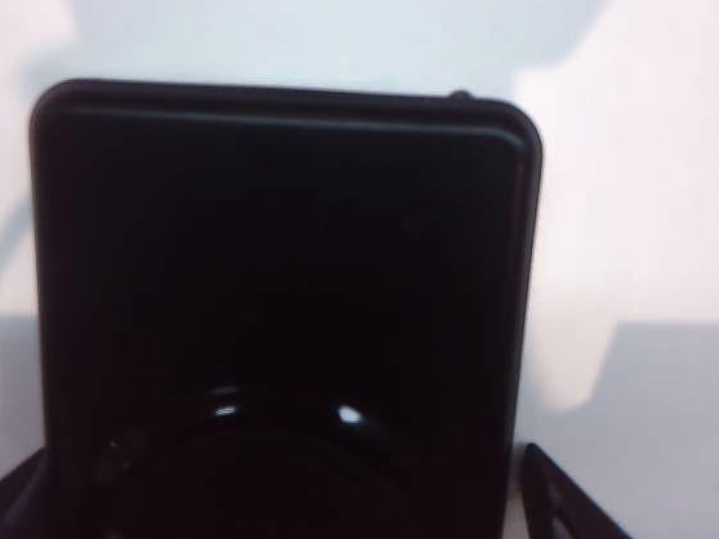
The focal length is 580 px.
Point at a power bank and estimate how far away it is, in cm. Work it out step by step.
Position in the image: (281, 308)
Endpoints: (39, 308), (523, 330)
Apparent size = sqrt((523 - 39)^2 + (330 - 308)^2) = 484 px
True size: about 6.9 cm
Depth = focal length * true size / apparent size = 580 * 6.9 / 484 = 8.3 cm
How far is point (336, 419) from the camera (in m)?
0.082
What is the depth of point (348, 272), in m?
0.080
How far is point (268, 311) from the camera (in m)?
0.081
